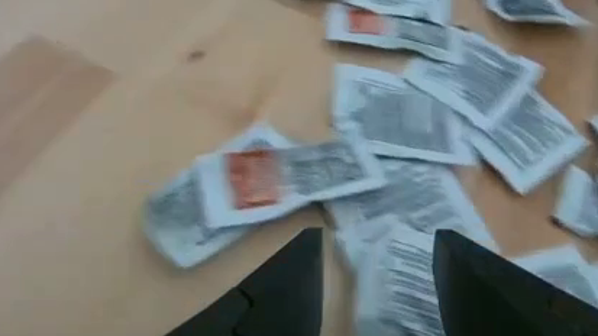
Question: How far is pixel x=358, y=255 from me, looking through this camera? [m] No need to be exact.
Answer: About 0.15 m.

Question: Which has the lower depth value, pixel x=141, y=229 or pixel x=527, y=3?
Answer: Pixel x=141, y=229.

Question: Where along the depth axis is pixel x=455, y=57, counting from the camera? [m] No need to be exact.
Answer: About 0.21 m.

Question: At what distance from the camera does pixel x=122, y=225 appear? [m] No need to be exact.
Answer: About 0.15 m.

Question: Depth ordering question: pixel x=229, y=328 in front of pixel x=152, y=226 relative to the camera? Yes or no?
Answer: Yes.

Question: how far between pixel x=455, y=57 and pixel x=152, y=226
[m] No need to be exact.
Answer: About 0.15 m.

